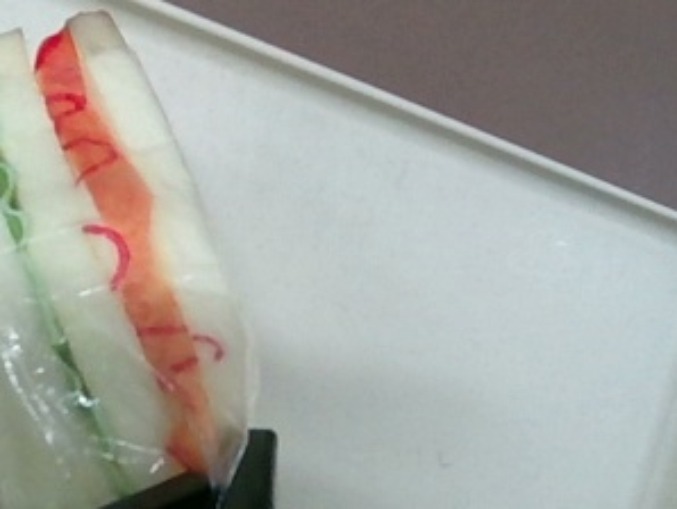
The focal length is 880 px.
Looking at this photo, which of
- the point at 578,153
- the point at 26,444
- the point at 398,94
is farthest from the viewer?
the point at 578,153

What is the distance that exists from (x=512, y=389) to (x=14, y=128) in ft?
0.654

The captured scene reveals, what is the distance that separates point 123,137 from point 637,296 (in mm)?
218

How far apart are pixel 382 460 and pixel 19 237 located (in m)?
0.167

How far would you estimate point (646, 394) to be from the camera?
1.088ft

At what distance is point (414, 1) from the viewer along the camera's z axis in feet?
0.921

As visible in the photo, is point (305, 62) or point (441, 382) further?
point (441, 382)

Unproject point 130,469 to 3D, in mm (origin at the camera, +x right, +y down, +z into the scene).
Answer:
(-35, 36, 149)

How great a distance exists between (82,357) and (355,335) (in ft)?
0.461

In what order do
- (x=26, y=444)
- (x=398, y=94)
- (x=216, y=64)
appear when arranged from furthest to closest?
(x=398, y=94)
(x=216, y=64)
(x=26, y=444)

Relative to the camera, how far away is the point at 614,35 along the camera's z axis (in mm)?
311

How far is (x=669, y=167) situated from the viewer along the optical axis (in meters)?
0.326

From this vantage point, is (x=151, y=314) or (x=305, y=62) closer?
(x=151, y=314)

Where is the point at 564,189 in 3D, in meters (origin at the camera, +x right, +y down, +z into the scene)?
(0.078, -0.023, 0.307)

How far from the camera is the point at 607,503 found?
0.331 m

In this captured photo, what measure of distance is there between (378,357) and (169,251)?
5.46 inches

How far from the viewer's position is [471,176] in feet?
0.965

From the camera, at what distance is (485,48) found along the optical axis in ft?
0.960

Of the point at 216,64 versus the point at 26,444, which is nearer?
the point at 26,444

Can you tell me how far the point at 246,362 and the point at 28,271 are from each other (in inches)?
1.72

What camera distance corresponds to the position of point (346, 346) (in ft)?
0.935

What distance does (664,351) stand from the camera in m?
0.333

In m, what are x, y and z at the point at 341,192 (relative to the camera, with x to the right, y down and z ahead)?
(0.001, -0.020, 0.278)
